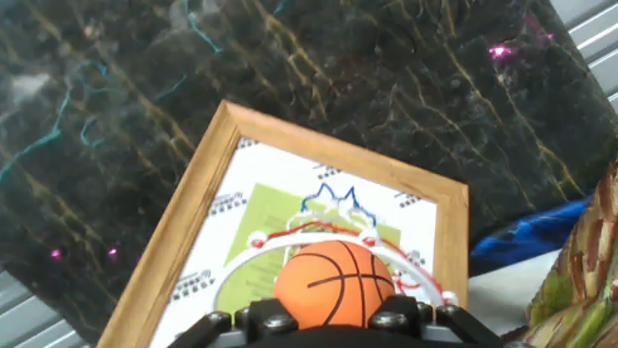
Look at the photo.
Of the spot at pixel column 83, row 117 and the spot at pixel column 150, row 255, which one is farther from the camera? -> The spot at pixel column 83, row 117
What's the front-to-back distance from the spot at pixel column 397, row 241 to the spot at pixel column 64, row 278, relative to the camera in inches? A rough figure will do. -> 4 inches
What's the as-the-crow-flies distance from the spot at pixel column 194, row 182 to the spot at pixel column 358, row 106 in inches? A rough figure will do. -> 7 inches
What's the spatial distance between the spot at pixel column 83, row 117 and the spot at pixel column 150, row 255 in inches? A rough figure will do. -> 8 inches
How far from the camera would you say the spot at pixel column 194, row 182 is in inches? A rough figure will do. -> 19 inches
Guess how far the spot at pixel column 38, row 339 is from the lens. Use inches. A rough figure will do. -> 26 inches
